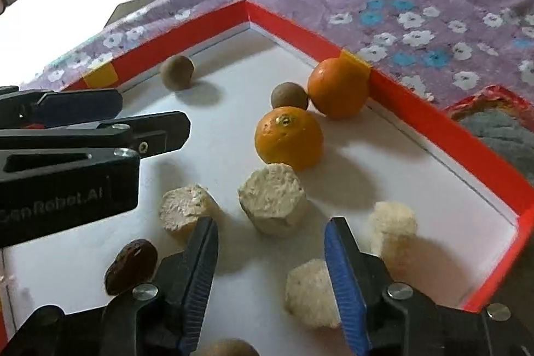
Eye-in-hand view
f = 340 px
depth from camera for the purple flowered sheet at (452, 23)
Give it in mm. 251
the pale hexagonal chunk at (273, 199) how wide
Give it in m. 0.025
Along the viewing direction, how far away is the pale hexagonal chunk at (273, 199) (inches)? 5.4
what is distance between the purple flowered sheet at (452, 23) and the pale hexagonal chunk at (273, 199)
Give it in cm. 23.4
